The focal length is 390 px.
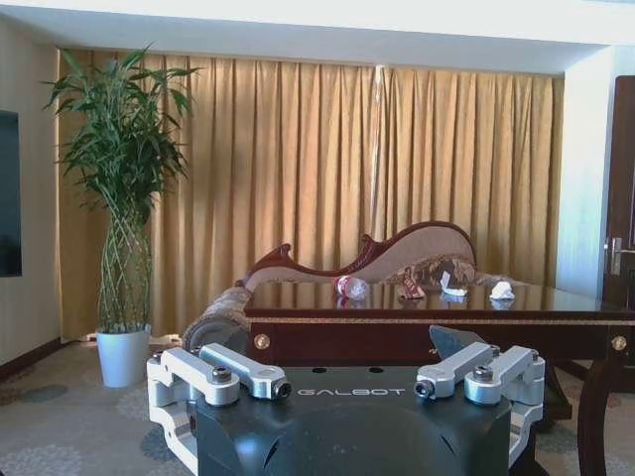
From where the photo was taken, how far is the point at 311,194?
10.622 ft

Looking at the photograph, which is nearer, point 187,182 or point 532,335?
point 532,335

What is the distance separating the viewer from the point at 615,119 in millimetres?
2476

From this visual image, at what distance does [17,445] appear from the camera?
1.810 metres

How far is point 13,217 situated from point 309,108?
86.20 inches

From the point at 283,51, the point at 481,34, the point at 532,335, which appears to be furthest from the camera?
the point at 283,51

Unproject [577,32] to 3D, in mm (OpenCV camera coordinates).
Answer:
(1662, -1356, 2497)

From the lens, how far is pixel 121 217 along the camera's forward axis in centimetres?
242.6

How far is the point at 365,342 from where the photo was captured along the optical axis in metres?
1.138

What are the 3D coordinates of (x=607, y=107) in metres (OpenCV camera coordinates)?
(1.894, -0.890, 2.549)

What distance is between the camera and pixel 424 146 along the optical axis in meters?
3.330

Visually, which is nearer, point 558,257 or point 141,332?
point 141,332

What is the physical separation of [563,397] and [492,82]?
258.7cm

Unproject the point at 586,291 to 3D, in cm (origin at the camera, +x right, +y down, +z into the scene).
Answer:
(183.1, 33.0, 265.7)

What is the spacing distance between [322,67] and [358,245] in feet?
4.894

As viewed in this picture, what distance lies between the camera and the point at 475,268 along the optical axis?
2627mm

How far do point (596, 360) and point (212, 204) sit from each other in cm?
272.2

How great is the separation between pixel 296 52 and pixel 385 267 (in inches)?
65.93

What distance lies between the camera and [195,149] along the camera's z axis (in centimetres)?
314.8

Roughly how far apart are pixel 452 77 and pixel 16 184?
10.909 ft

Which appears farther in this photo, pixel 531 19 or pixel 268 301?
pixel 531 19

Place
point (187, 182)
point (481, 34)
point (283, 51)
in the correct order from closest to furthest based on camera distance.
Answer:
point (481, 34) → point (283, 51) → point (187, 182)

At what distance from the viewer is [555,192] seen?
3386mm
